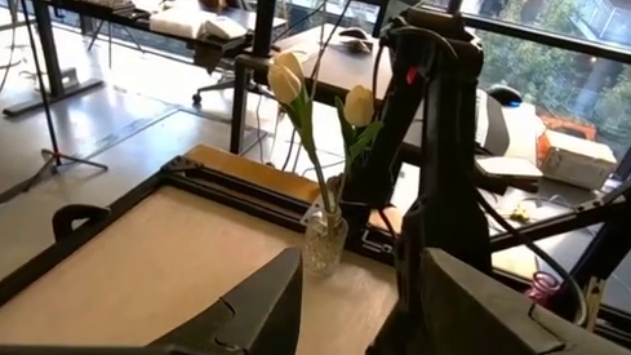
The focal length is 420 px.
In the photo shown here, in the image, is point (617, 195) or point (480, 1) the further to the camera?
point (480, 1)

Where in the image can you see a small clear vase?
[323,240]

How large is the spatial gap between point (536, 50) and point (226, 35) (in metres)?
2.292

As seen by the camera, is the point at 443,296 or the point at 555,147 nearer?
the point at 443,296

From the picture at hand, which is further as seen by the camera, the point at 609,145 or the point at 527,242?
the point at 609,145

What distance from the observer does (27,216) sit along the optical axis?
179.9 cm

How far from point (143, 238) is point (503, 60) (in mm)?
3135

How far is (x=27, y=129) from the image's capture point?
2.351 m

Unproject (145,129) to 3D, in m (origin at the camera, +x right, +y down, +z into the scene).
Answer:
(-1.053, -0.293, 2.591)

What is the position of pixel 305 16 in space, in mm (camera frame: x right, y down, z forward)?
(-80, -1236, 3269)

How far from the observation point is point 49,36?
245.8cm

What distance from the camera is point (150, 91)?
306.0 cm

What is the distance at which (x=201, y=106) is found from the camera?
298.6 centimetres

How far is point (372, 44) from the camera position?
1266 millimetres

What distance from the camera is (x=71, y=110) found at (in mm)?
2629

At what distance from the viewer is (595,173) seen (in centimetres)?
287.1

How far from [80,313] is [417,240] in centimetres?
43.9

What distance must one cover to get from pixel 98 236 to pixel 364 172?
421mm
